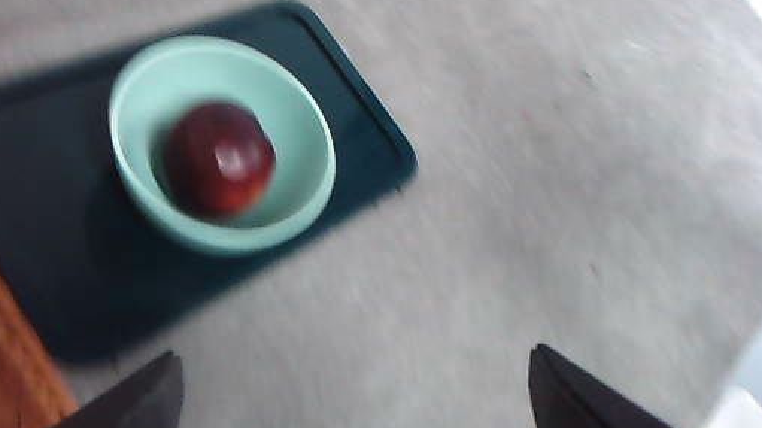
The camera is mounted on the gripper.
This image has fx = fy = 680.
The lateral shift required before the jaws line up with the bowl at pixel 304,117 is 3.3cm left.
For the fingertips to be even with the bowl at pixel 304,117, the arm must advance 29.0cm.
